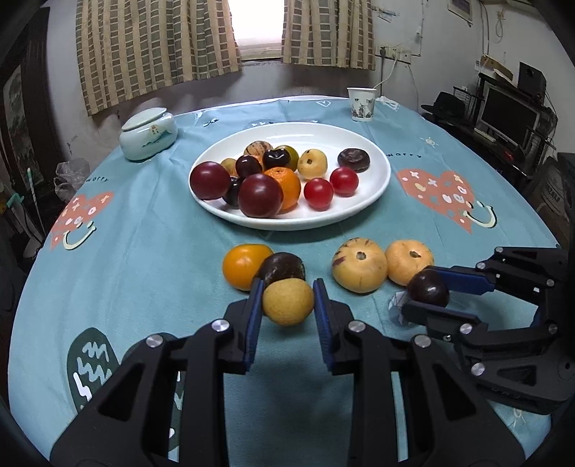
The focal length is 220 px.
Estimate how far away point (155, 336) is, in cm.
6.4
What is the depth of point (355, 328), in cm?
7.4
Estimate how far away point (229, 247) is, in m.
0.20
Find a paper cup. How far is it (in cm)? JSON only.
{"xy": [362, 104], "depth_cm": 43.8}
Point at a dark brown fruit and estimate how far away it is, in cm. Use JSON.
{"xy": [284, 268], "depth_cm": 14.5}
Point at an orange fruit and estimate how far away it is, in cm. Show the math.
Position in the image: (244, 265)
Edges: (230, 284), (255, 243)
Apparent span = sqrt((255 - 230)^2 + (284 - 243)^2) = 48 px
Physical span ≈ 3.7 cm
Depth = focal length * physical span / apparent span = 220 * 3.7 / 48 = 17.0 cm
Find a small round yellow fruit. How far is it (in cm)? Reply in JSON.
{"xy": [288, 302], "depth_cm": 10.1}
